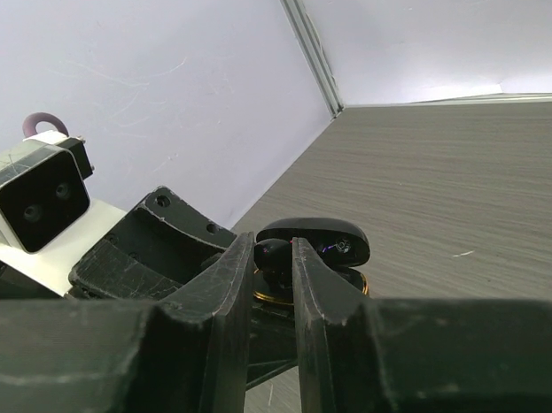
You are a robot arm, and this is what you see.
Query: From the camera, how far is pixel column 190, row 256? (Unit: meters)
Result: 0.195 meters
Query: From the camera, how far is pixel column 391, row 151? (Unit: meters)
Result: 0.638 meters
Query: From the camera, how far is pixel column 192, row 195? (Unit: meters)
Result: 0.718 meters
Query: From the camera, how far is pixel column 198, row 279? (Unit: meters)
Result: 0.098 meters
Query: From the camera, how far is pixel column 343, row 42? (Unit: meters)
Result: 0.778 meters
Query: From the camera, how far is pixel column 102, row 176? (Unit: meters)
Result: 0.604 meters
